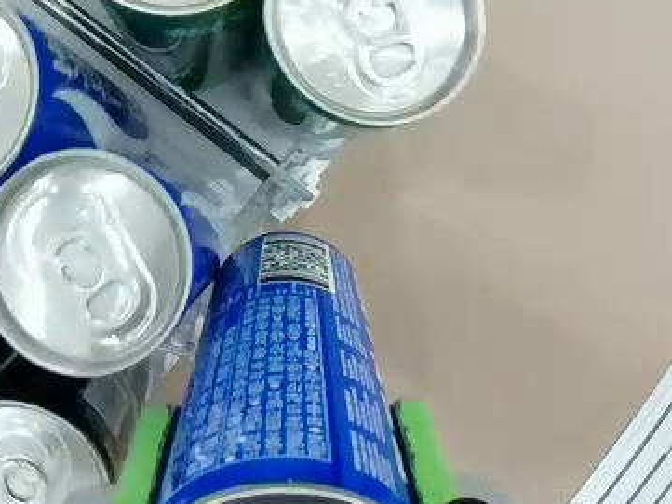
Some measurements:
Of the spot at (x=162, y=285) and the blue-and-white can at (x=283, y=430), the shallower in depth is the blue-and-white can at (x=283, y=430).
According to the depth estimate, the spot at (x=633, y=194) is 32cm from the camera.
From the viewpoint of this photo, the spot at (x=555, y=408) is 33cm away.
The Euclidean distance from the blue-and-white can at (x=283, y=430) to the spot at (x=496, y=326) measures 22cm.
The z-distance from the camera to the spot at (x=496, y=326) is 32cm.
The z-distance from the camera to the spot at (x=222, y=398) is 12cm.
